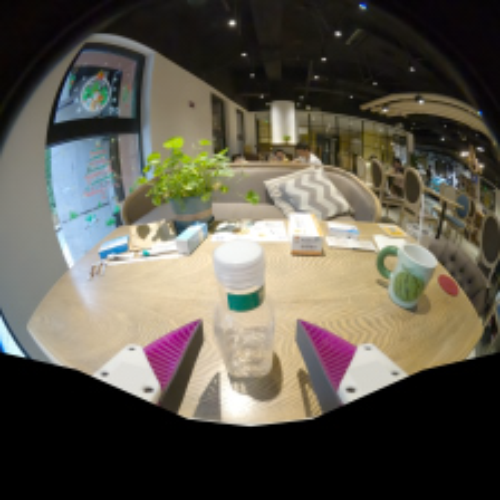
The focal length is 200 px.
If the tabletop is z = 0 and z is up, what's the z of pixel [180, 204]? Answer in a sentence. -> It's 9.8 cm up.
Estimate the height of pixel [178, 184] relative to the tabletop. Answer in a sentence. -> Its height is 15.7 cm.
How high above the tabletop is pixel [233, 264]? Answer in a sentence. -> It's 16.0 cm up.
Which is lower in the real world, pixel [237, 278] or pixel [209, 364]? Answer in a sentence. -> Pixel [209, 364] is lower.
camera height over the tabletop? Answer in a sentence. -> The camera is at 23.5 cm.
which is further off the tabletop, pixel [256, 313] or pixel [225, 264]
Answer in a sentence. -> Pixel [225, 264] is higher.
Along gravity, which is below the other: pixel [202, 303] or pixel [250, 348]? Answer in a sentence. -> Pixel [202, 303] is lower.
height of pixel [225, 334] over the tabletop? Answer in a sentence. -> It's 8.9 cm up.
